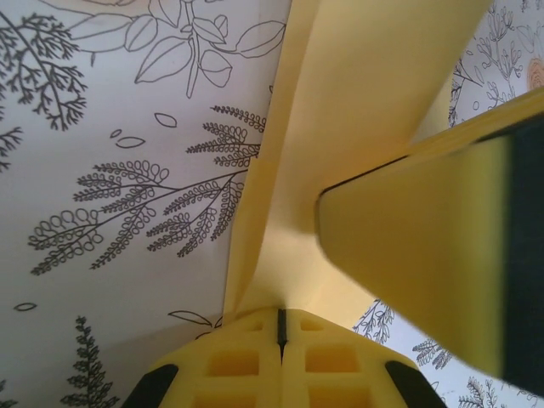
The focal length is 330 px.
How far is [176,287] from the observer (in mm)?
81

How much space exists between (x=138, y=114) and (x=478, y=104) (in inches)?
6.57

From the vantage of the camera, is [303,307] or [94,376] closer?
[94,376]

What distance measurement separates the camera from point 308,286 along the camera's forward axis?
102mm

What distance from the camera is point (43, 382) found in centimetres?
6.6

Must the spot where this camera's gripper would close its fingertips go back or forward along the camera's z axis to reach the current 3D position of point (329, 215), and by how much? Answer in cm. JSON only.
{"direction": "back", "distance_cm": 2.1}

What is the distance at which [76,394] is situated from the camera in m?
0.07

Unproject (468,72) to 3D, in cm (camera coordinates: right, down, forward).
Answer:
(9.7, -6.6, 16.4)

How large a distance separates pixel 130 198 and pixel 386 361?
64 millimetres

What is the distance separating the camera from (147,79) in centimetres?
7.8

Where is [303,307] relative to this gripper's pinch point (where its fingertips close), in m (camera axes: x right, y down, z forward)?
(0.007, -0.003, 0.008)

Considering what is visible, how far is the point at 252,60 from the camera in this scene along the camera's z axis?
0.310 ft

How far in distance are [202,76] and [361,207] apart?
0.05m

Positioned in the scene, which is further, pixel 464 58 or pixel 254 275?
pixel 464 58

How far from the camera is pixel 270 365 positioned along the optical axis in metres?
0.06

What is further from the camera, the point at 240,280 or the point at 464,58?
the point at 464,58

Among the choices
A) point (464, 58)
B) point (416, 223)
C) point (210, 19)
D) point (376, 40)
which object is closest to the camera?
point (416, 223)

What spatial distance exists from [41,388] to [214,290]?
0.04 meters

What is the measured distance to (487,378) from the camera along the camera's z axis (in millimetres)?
168

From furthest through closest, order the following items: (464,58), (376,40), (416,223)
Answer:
(464,58) > (376,40) > (416,223)

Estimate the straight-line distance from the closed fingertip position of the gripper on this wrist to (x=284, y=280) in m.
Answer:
0.01

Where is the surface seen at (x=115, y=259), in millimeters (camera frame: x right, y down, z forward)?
(-36, 12, 74)

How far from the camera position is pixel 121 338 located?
2.92 inches

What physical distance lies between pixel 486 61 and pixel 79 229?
0.669 feet

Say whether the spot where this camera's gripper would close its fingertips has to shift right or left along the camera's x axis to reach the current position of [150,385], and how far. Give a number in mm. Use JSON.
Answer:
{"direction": "left", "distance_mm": 23}

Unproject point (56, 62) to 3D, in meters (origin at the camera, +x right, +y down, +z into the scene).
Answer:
(-0.046, -0.030, 0.068)
